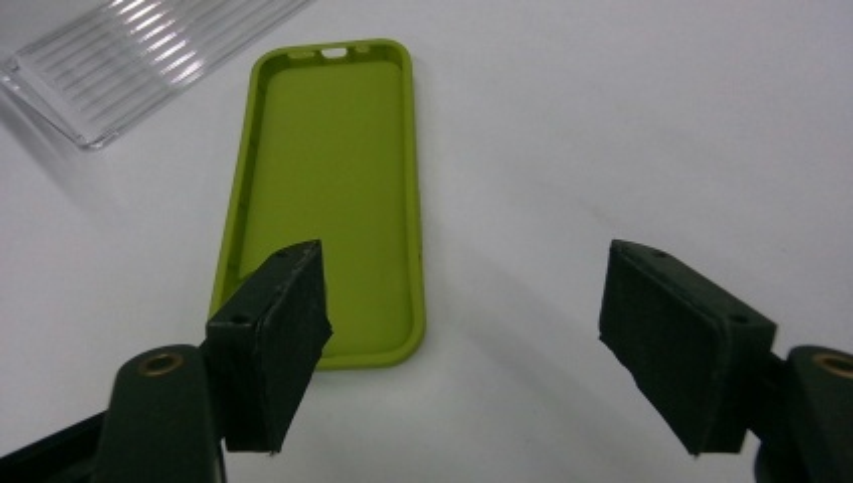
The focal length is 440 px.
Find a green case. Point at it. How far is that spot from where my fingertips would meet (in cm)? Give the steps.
Where the fingertips would meet: at (460, 266), depth ~ 11.2 cm
Green case: at (326, 168), depth ~ 19.3 cm
Ahead = object depth - fingertip depth = 19.3 - 11.2 = 8.1 cm
Right of the fingertips ~ -5.2 cm
Down from the fingertips ~ -3.9 cm
Total distance = sqrt(ahead**2 + right**2 + down**2) = sqrt(8.1**2 + (-5.2)**2 + (-3.9)**2) = 10.4 cm
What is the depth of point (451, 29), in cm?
23.2
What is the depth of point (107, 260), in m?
0.180
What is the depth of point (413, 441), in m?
0.146
